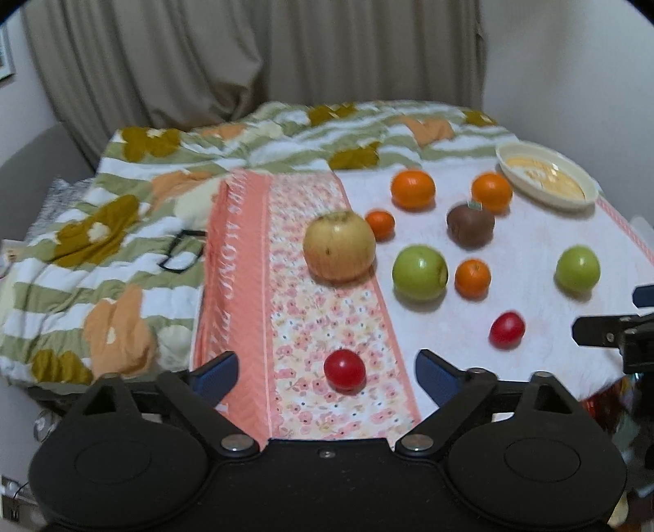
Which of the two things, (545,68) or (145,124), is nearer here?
(545,68)

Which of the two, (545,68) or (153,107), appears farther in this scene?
(153,107)

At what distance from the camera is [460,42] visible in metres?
1.081

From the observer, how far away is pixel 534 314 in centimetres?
25.8

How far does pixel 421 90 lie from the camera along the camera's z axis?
1.335 m

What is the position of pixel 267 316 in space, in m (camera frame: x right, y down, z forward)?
(-0.059, 0.031, 0.293)

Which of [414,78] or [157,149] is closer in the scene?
[157,149]

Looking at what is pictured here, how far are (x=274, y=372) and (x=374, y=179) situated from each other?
0.320m

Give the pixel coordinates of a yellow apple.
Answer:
(339, 246)

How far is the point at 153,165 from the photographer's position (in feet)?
2.854

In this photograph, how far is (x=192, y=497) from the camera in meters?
0.042

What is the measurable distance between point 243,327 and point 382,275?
0.149 metres

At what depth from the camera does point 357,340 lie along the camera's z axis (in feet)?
0.875

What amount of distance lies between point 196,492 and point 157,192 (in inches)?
37.60

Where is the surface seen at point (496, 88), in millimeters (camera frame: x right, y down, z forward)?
(811, -948, 1079)

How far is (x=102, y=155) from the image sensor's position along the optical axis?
1.151m

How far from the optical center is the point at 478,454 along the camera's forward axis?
5.3 cm

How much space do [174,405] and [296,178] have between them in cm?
46.3
